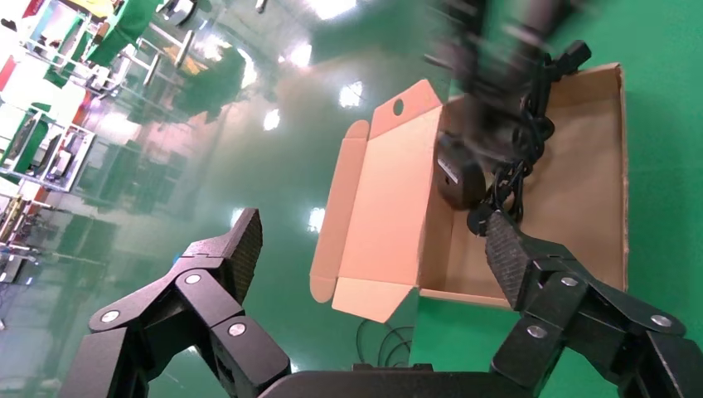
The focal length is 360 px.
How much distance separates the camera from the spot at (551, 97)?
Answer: 15.3 inches from the camera.
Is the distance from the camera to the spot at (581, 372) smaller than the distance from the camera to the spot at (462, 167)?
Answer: yes
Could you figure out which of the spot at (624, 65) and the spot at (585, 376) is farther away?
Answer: It would be the spot at (624, 65).
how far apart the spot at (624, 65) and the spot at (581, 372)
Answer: It's about 12.1 inches.
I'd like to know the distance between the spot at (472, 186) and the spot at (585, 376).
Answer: Approximately 7.8 inches.
